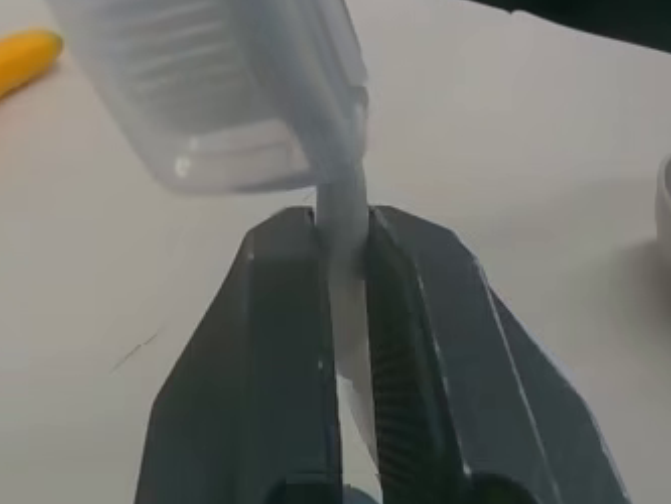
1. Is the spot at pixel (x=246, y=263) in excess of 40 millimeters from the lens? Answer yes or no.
Yes
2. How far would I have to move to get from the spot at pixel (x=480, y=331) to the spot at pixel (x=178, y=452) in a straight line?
I get 28 millimeters.
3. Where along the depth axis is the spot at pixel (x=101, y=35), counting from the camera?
It's about 92 millimeters away.
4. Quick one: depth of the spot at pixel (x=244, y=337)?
It's about 70 millimeters away.
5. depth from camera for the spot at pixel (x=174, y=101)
94 millimeters, roughly.
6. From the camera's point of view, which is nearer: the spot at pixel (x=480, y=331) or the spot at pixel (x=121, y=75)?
The spot at pixel (x=480, y=331) is nearer the lens.
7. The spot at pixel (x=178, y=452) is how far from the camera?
Somewhere near 64 millimeters.
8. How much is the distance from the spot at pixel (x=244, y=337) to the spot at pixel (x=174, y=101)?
That's roughly 38 millimeters.
